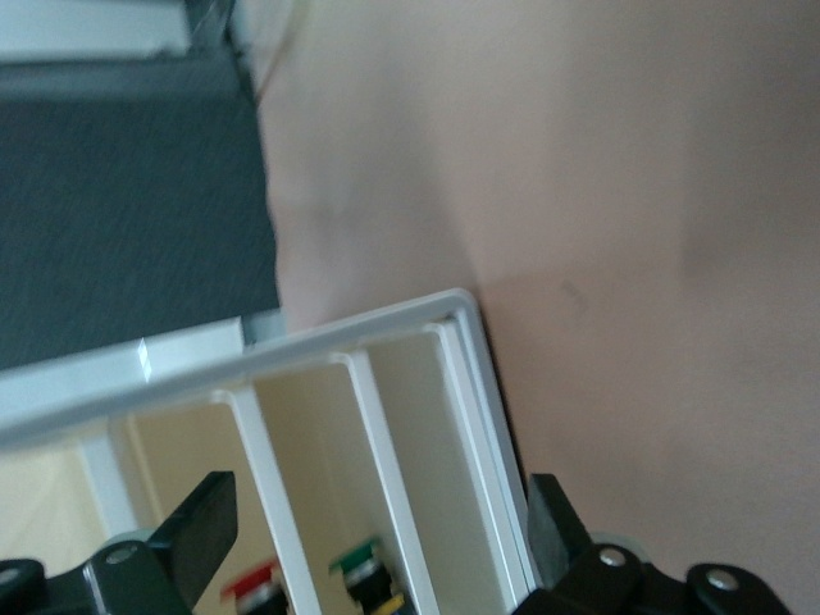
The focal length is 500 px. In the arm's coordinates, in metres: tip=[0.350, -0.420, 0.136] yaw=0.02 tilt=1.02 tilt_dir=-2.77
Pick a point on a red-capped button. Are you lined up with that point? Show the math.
Red-capped button: at (253, 583)
Where the gripper would land, going straight down: (639, 377)
Gap right in the picture ≈ -0.107 m
Gap up in the picture ≈ -0.128 m
Picture right, in the arm's axes = (cos(yaw), sin(yaw)) = (cos(0.02), sin(0.02)) = (1.000, 0.020)
Picture up, in the arm's axes = (-sin(yaw), cos(yaw)) = (-0.020, 1.000)
Move = gap right * picture right + gap up * picture up = -0.107 * (1.000, 0.020) + (-0.128) * (-0.020, 1.000) = (-0.104, -0.130) m
New position = tip + move = (0.350, -0.420) + (-0.104, -0.130) = (0.246, -0.550) m
Distance to move = sqrt((-0.104)^2 + (-0.130)^2) = 0.166 m
Lined up (within 0.02 m)? 0.166 >= 0.02, so no
